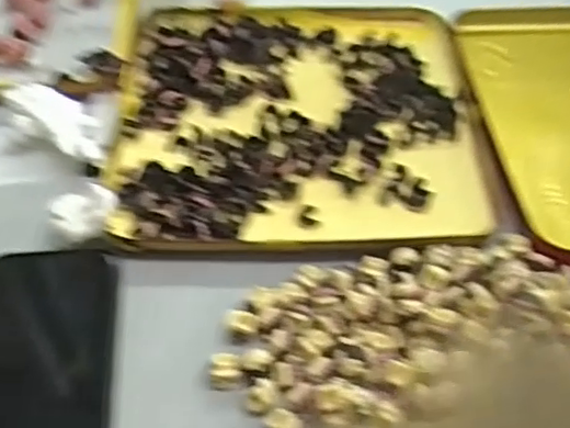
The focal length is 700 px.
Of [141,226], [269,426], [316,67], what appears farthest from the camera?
[316,67]

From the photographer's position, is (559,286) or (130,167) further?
(130,167)

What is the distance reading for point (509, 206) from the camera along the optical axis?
43.2 centimetres

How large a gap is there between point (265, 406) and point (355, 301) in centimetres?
7.5

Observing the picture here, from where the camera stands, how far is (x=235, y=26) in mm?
548

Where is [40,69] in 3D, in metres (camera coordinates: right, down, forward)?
(-0.183, -0.107, 0.519)

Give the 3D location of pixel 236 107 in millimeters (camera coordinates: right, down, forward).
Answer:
(-35, -76, 498)

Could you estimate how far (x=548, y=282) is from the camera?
14.95 inches

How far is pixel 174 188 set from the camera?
0.433m

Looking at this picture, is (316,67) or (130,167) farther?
(316,67)

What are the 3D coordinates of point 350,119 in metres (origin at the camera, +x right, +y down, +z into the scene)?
(0.045, -0.066, 0.488)

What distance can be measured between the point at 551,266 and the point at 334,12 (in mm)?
279

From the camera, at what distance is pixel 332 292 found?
384 millimetres

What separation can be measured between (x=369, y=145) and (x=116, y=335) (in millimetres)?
208

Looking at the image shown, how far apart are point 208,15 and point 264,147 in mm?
152

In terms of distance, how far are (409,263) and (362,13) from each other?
25.1 cm

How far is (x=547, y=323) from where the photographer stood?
1.181ft

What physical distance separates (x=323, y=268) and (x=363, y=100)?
0.495ft

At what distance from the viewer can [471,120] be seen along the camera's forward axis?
0.487m

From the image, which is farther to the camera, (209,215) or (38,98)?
(38,98)

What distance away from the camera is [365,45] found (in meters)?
0.545

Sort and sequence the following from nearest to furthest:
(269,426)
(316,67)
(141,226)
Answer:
(269,426), (141,226), (316,67)

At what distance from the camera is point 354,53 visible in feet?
1.767
